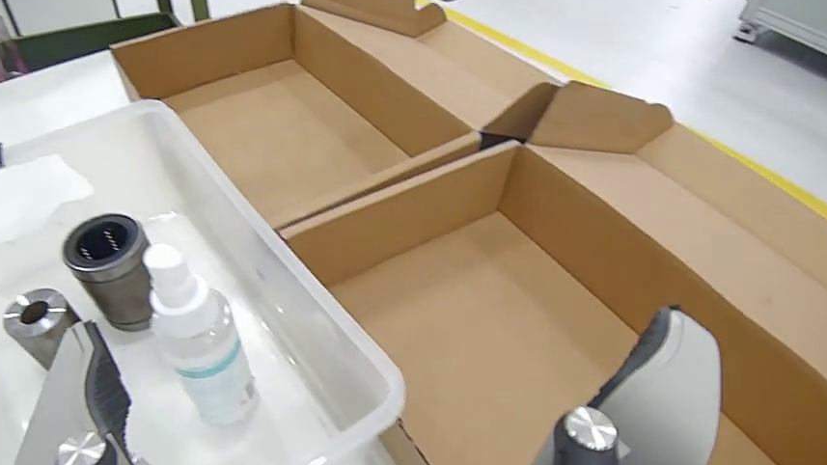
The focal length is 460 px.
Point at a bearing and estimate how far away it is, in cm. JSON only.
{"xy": [107, 266], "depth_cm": 28.3}
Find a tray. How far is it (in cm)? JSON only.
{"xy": [334, 324], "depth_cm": 22.8}
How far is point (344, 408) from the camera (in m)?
0.281
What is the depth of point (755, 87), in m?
1.930
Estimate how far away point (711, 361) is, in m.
0.086
